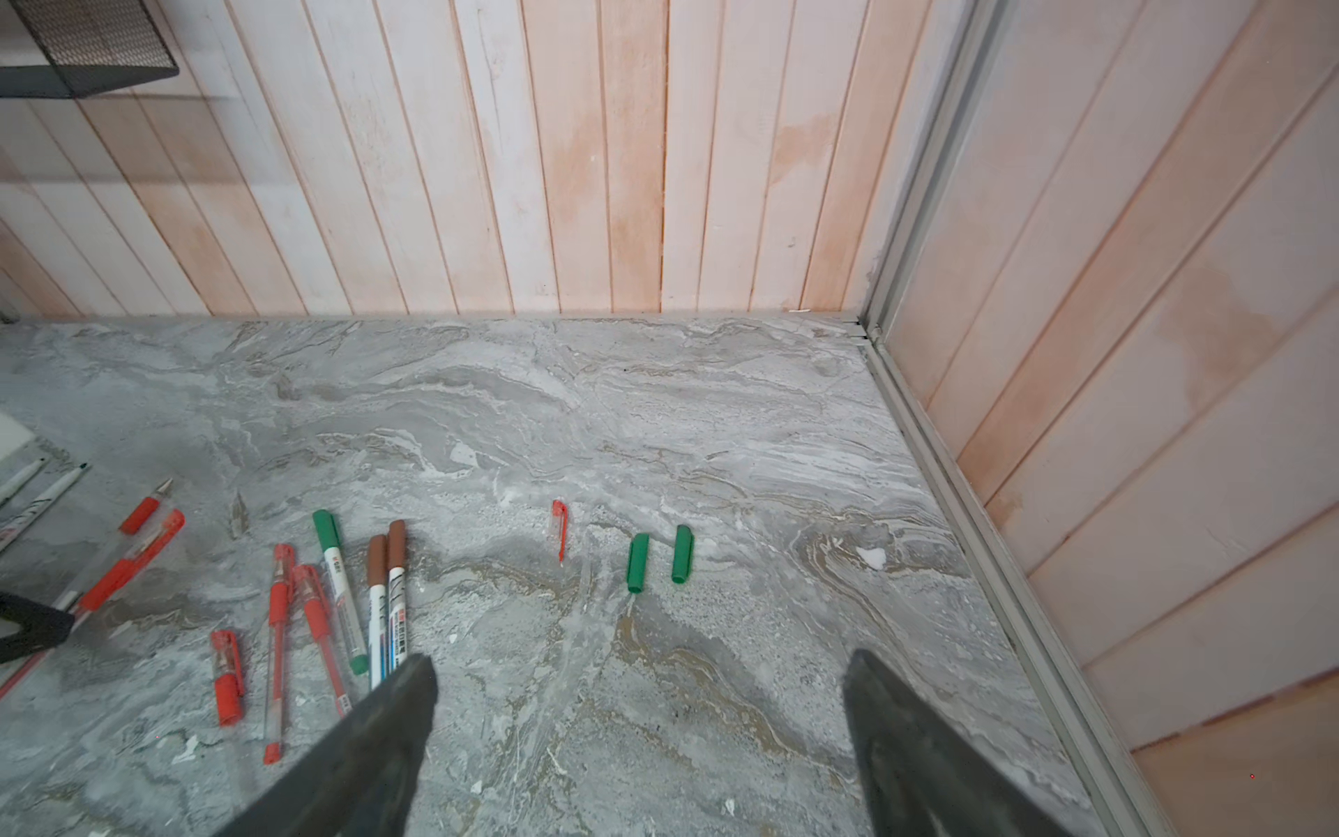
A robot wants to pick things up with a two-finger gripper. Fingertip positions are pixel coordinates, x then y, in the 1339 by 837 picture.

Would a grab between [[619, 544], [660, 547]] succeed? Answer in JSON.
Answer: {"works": true}

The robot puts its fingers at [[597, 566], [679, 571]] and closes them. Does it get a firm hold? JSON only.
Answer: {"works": false, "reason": "blocked"}

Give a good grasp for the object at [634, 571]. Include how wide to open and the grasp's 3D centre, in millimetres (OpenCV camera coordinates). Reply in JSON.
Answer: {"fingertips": [[633, 608], [638, 525]], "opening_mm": 65, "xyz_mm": [-1, 109, 356]}

